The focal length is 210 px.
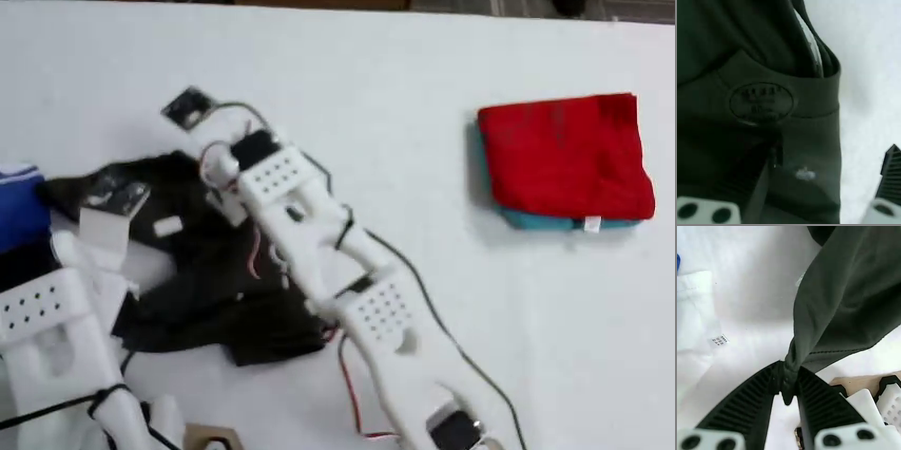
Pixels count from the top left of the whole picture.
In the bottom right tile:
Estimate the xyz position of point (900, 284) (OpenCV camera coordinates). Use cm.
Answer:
(8.6, -4.1, 15.9)

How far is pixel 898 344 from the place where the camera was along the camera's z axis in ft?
0.621

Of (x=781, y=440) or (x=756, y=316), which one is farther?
(x=781, y=440)

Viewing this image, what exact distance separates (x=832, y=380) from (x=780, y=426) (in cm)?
8.0

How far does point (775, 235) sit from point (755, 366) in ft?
0.378

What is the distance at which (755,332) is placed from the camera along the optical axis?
189 mm

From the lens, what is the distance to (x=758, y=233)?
0.157 metres

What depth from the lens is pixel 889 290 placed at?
6.38 inches

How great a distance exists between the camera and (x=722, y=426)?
0.082m

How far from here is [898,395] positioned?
19.6cm

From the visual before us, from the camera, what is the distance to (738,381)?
0.688 ft

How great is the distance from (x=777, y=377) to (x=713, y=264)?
0.345 feet

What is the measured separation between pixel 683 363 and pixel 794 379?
0.114 metres

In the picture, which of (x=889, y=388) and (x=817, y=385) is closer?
(x=817, y=385)

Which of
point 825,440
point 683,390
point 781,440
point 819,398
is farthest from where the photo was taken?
point 781,440

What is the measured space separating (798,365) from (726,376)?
0.110 m

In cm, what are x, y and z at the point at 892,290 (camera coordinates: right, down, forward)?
(8.1, -3.7, 16.3)

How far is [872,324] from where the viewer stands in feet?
0.561

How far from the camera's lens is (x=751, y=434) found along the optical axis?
0.080 meters

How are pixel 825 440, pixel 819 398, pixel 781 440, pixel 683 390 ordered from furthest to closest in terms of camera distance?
pixel 781 440 → pixel 683 390 → pixel 819 398 → pixel 825 440

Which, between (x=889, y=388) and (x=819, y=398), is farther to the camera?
(x=889, y=388)

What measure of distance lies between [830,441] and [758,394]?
0.138ft

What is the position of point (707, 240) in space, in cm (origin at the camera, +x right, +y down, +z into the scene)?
(-6.0, -7.3, 16.0)
